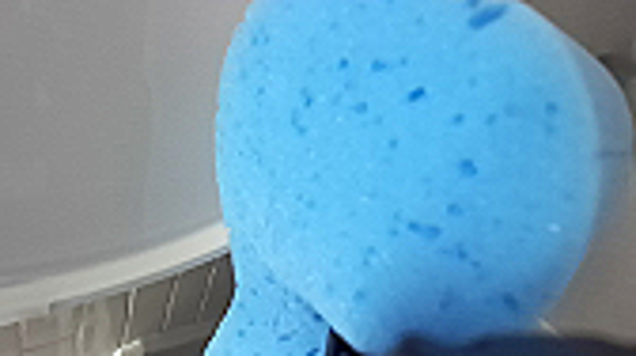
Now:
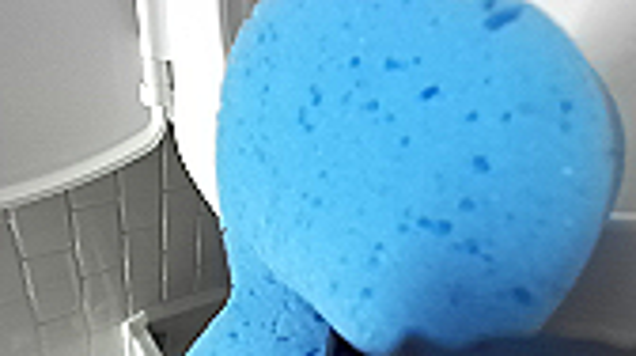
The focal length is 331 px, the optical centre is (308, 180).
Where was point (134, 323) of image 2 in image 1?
[129, 351]
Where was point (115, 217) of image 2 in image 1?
hidden
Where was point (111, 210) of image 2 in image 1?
hidden
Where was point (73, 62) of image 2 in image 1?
[183, 118]
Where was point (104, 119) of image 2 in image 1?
[203, 194]
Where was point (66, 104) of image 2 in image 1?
[161, 172]
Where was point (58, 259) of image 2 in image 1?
hidden
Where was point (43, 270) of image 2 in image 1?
hidden
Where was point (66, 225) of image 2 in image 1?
hidden
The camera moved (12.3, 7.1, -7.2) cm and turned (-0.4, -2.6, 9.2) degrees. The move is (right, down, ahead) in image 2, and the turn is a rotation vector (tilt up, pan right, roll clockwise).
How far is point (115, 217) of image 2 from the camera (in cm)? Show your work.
In image 1: hidden, so can't triangulate
Depth by eye ≈ 62.9 cm
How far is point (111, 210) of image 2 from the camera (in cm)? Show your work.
In image 1: hidden, so can't triangulate
Depth by eye ≈ 61.8 cm
